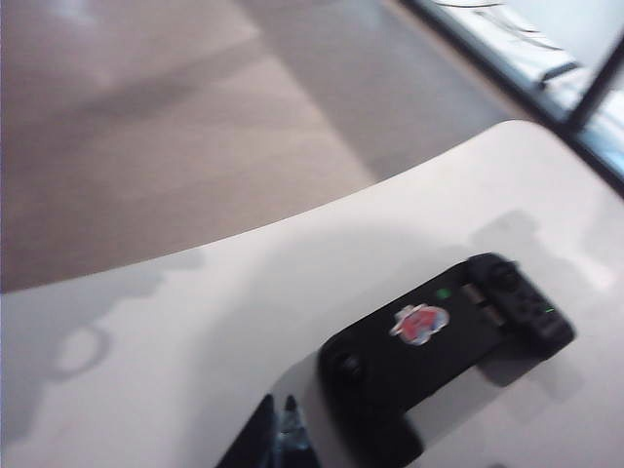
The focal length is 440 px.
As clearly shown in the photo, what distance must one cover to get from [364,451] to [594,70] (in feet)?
5.004

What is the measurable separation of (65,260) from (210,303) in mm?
974

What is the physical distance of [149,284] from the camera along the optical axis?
0.411 m

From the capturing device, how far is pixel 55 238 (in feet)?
4.017

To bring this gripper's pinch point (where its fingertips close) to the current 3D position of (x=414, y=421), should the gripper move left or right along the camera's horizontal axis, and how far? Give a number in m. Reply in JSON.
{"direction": "right", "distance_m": 0.087}

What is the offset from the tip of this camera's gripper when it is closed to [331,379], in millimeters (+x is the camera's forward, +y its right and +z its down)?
(246, 17, 73)

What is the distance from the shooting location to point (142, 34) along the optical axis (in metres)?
1.753

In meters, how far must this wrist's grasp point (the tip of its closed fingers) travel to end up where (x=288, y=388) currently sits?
0.292

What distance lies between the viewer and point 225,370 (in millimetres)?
375

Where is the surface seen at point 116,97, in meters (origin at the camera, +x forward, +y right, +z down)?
(1.542, -0.706, -0.476)

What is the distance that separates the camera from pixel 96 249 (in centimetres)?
121.5

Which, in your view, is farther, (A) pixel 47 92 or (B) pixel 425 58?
(B) pixel 425 58

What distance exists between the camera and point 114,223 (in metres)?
1.265

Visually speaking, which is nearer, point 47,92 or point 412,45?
point 47,92

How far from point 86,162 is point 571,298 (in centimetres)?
137.9

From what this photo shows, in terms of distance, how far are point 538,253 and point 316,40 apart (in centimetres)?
160.0

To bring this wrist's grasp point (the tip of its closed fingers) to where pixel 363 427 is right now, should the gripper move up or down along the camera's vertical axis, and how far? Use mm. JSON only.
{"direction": "down", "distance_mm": 102}

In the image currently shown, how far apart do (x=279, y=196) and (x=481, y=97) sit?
913 millimetres

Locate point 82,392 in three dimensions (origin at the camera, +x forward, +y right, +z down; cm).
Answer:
(35.5, -19.0, 12.6)

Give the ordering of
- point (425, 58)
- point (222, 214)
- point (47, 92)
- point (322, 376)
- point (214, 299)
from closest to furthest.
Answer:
point (322, 376) < point (214, 299) < point (222, 214) < point (47, 92) < point (425, 58)

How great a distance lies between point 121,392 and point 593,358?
0.416 m

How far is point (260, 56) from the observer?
1.736 metres

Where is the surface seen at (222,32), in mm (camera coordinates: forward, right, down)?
(1803, -395, -821)

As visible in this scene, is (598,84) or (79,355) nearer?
(79,355)

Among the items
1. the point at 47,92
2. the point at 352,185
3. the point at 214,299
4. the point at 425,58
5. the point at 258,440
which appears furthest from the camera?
the point at 425,58

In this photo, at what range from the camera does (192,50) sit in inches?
67.79

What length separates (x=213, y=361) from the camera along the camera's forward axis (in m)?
0.378
